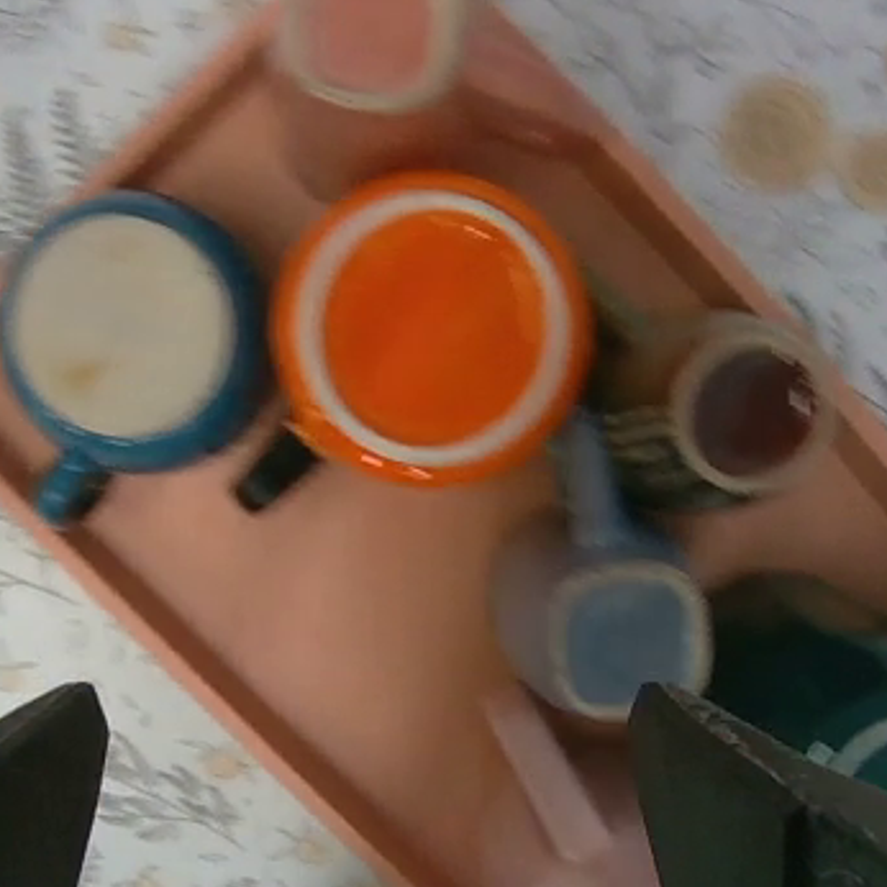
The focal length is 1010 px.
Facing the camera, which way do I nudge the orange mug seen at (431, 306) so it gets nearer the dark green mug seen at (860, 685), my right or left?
left
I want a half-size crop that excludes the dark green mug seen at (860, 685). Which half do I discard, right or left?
right
